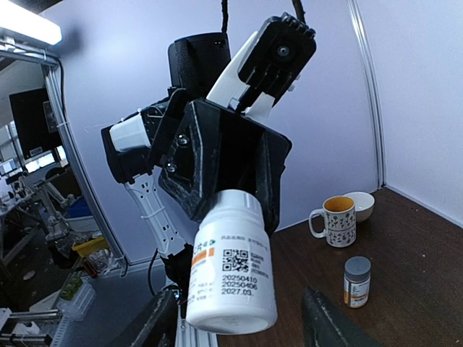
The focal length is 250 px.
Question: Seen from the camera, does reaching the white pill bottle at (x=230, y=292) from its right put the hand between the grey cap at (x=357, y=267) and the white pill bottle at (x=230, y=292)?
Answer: yes

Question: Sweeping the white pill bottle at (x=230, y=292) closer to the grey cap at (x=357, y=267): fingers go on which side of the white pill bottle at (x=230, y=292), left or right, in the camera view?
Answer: left

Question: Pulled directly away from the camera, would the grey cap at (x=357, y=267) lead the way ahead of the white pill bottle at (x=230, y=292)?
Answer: yes

